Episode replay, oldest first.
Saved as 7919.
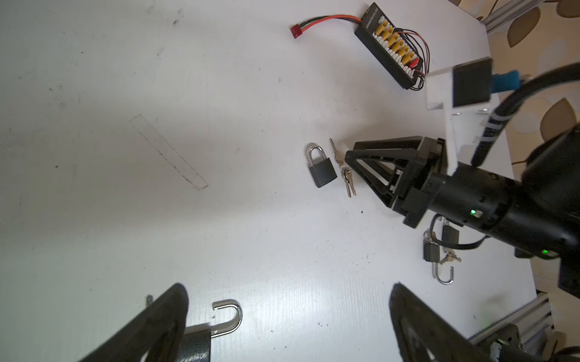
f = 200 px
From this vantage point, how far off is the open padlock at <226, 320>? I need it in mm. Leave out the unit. 204
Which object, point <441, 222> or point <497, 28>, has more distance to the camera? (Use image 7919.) point <497, 28>
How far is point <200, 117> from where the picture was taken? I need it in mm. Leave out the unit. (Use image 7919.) 220
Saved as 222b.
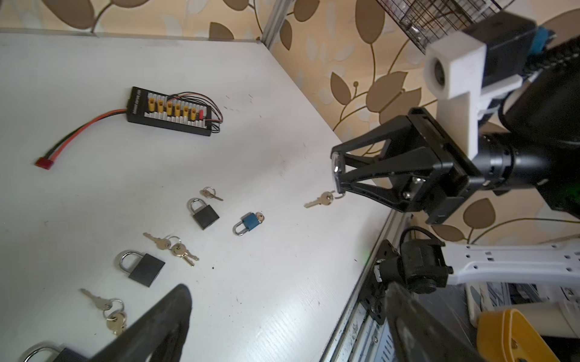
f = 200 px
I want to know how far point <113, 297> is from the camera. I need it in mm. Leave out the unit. 248
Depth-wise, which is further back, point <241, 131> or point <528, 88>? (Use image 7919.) point <241, 131>
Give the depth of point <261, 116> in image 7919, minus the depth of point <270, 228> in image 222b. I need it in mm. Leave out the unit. -151
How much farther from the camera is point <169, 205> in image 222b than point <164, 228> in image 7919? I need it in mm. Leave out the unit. 135
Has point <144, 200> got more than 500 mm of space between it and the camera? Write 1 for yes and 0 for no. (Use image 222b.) 0
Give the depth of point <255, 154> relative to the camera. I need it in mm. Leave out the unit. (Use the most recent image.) 470
